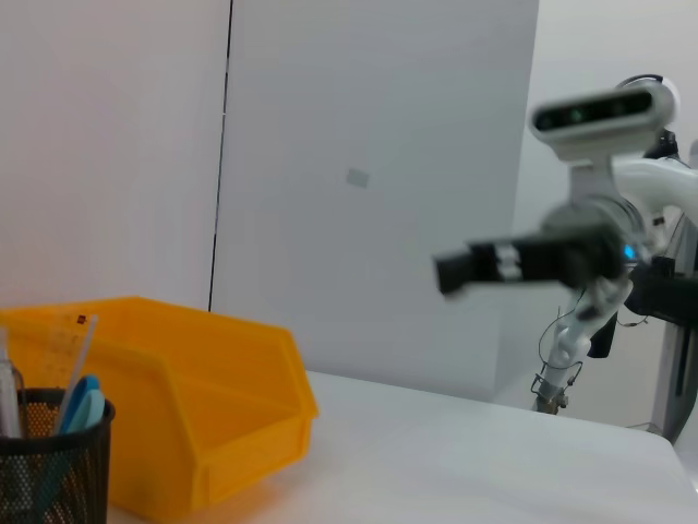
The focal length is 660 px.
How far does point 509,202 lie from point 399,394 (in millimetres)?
270

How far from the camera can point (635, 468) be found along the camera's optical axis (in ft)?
2.095

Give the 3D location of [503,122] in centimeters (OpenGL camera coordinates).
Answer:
(19.5, 17.2, -80.7)

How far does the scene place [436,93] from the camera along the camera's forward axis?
82.4 cm

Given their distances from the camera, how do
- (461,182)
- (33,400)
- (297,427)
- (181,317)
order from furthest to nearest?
(461,182) → (181,317) → (297,427) → (33,400)

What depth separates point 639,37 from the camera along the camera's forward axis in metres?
2.415

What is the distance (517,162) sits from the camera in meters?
0.807

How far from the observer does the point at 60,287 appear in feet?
2.087

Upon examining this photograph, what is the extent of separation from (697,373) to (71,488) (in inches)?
74.86

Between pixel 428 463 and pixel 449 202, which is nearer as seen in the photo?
pixel 428 463

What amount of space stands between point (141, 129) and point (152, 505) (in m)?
0.428

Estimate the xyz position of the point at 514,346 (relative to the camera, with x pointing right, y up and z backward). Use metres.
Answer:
(0.673, -0.319, -2.611)

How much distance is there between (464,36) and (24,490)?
2.270ft

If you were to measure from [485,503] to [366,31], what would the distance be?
0.580 meters

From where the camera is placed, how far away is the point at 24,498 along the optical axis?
321 mm

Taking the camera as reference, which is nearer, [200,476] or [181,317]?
[200,476]

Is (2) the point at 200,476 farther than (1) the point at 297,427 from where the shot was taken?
No

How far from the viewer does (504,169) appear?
810 millimetres

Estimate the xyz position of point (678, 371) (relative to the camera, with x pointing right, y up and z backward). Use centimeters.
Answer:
(95.5, -30.2, -190.5)

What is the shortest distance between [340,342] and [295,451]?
1.219 ft

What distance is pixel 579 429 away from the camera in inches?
29.22

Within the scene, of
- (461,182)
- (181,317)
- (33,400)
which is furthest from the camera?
(461,182)

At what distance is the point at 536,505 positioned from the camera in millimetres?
539
